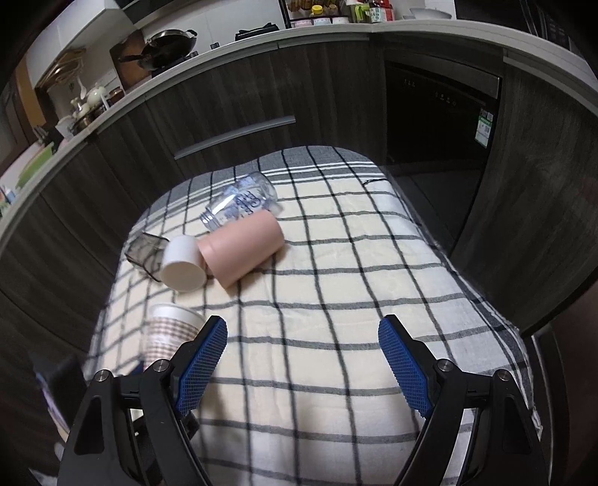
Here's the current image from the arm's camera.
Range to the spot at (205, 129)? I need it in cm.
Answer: Around 82.9 cm
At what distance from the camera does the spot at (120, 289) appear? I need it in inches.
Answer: Around 13.7 in
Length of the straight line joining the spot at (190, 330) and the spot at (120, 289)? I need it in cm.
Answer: Around 30.2 cm
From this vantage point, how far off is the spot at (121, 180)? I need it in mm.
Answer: Around 907 mm
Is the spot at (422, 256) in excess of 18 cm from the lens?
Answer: Yes
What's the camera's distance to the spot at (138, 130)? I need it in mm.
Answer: Around 737 mm
